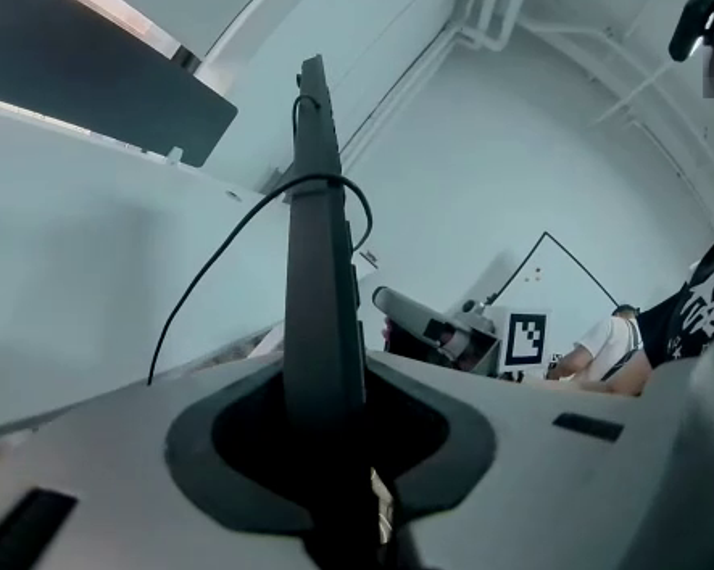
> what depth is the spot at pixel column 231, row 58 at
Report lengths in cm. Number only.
51.6
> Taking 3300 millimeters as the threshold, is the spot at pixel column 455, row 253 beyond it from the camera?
No.
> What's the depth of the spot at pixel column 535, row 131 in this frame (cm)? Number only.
156.5
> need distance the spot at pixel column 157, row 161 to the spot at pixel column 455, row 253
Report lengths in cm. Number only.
193.7
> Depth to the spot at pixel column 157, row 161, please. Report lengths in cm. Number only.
47.1
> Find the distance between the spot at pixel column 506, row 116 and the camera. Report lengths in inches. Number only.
61.6
